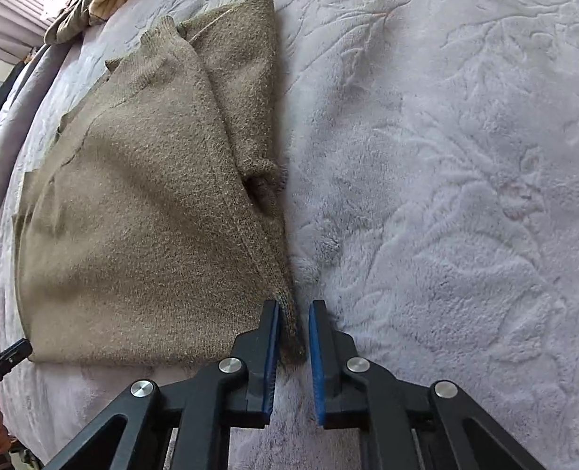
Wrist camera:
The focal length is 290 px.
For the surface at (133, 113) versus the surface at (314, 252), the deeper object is the surface at (133, 113).
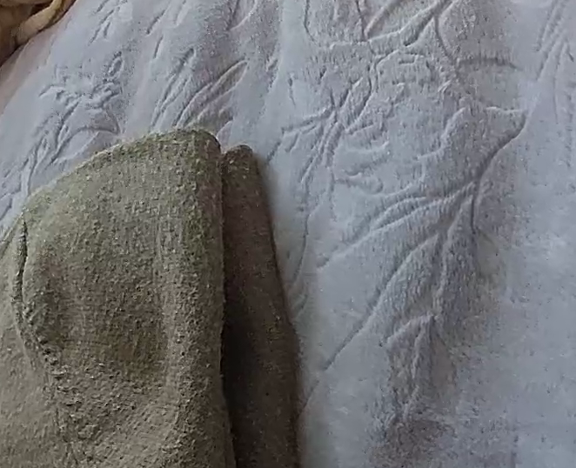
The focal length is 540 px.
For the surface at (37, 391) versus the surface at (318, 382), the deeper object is the surface at (37, 391).
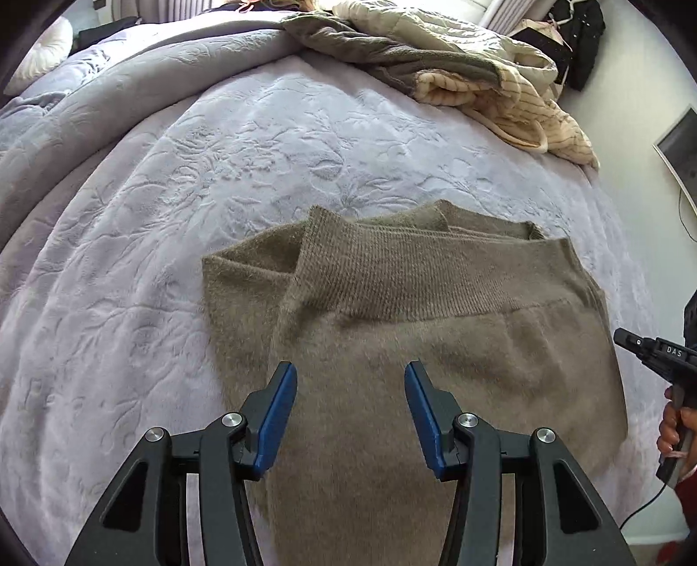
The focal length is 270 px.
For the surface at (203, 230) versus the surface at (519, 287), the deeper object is the surface at (519, 287).
